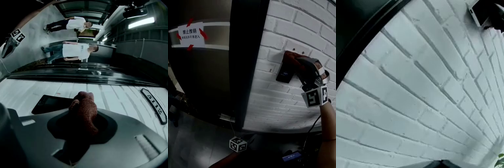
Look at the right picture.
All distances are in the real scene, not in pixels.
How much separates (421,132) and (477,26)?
42.6 cm

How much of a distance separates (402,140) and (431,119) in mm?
118

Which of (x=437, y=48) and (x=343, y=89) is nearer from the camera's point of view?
(x=343, y=89)

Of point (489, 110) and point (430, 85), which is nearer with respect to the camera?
point (430, 85)

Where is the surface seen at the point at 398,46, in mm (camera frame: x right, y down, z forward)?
(-50, -87, 269)

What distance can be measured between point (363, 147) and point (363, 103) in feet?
0.412

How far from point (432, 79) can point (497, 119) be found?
0.702 metres

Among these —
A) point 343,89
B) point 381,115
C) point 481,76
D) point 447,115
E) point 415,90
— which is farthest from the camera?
point 481,76

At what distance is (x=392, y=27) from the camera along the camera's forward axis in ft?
0.828

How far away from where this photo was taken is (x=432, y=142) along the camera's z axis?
0.399 m

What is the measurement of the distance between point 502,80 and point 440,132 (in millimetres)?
487

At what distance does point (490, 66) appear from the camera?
47.4cm

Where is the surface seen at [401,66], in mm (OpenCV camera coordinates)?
(-45, -43, 283)

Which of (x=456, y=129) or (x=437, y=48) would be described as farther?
(x=456, y=129)

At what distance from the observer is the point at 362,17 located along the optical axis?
7.35 inches

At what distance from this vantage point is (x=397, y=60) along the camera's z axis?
275mm

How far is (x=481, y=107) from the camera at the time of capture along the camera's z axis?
1.719 feet

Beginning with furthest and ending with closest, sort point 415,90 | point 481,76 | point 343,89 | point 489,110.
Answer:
point 489,110, point 481,76, point 415,90, point 343,89

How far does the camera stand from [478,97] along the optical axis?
0.481 m

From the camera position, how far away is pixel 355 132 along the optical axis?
0.255 meters

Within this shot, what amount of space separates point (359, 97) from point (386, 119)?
0.289ft

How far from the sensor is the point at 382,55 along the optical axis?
256 mm

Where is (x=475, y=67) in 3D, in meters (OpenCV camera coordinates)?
(0.215, -0.071, 0.420)
